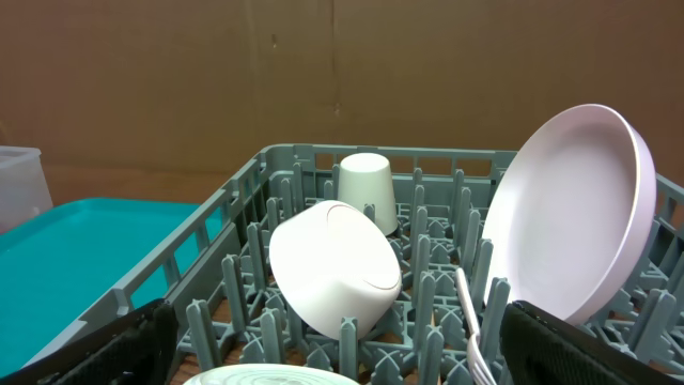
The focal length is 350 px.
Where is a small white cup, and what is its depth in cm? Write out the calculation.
Location: (364, 188)
Endpoints: (338, 198), (392, 192)
Span in the image = sqrt((392 - 338)**2 + (198 - 192)**2) = 54 px
Physical span ~ 6.3 cm
Distance from the camera = focal length * physical span / span in the image = 350 * 6.3 / 54 = 40.8 cm
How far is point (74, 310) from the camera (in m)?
0.358
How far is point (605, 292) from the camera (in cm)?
19.7
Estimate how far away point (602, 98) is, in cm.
50.7
